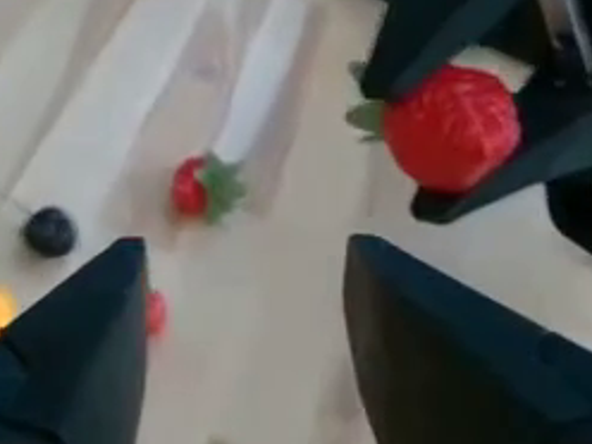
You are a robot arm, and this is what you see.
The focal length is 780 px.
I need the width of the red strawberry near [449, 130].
3.2 centimeters.
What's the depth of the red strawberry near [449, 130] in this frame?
18.4 centimeters.
